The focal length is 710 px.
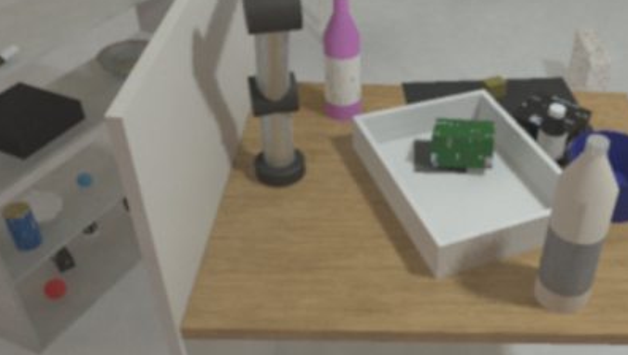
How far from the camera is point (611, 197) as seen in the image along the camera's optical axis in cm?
94.3

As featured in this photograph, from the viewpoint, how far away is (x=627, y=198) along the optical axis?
1.20 metres

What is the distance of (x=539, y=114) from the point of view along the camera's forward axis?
56.72 inches

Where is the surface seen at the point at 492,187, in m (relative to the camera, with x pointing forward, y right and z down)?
(1.334, 0.347, 0.020)

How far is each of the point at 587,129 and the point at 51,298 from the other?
5.195 ft

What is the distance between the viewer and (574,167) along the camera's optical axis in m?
0.95

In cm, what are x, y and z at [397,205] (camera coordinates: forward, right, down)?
(127.3, 15.4, 5.0)

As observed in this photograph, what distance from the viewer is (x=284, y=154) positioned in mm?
1349

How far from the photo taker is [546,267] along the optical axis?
1059 millimetres

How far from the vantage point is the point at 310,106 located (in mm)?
1589

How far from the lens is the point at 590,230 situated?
971 mm

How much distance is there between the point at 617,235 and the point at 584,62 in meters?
1.63

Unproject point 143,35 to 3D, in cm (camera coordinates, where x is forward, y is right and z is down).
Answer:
(238.1, -53.0, -45.6)

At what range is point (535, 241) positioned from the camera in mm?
1191
